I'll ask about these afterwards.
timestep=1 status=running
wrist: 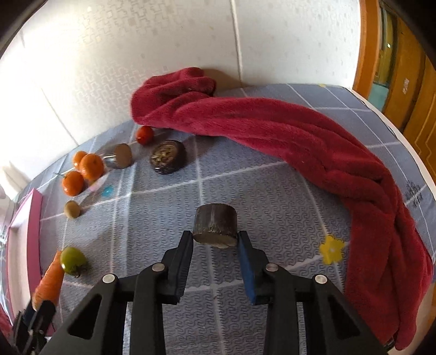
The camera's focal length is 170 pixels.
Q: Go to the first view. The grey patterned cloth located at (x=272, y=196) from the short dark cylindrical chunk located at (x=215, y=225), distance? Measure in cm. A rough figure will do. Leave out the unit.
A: 7
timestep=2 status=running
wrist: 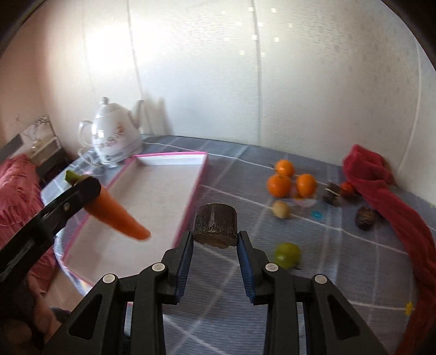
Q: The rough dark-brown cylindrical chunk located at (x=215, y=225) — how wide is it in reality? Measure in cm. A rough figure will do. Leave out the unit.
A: 3
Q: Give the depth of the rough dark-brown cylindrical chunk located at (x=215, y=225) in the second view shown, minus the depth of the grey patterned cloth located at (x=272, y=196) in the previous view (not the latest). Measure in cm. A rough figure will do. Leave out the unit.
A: -4
